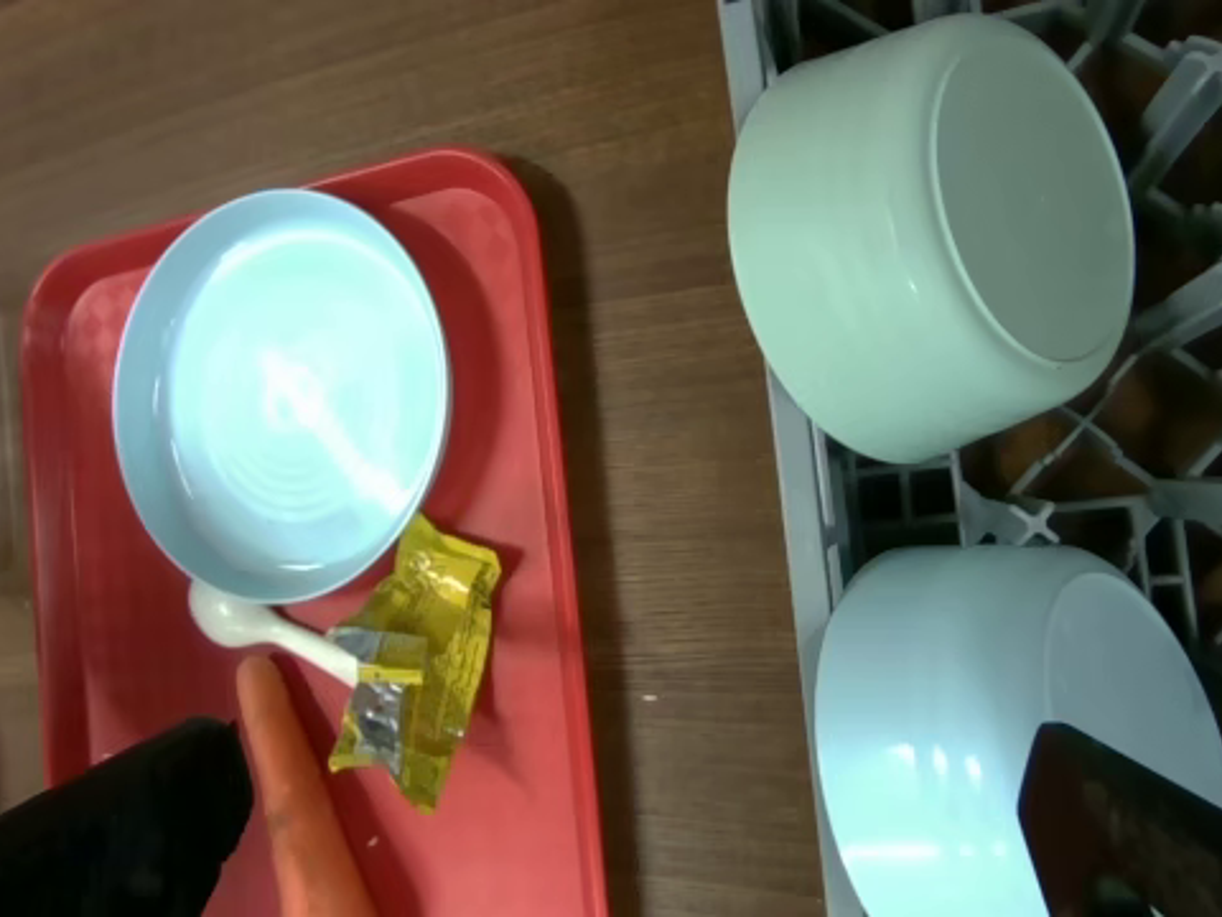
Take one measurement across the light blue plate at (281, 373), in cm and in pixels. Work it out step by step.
Physical size ≈ 18.4 cm
Edges: (218, 586), (345, 204)
Size in the image = sqrt((345 - 218)^2 + (586 - 204)^2) = 403 px
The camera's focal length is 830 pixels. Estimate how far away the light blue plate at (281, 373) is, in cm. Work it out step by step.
Depth = focal length * physical size / size in the image = 830 * 18.4 / 403 = 37.9 cm
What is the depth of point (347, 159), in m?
0.382
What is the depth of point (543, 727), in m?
0.341
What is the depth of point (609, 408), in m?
0.338
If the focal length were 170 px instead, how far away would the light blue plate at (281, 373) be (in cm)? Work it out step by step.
Depth = focal length * physical size / size in the image = 170 * 18.4 / 403 = 7.8 cm
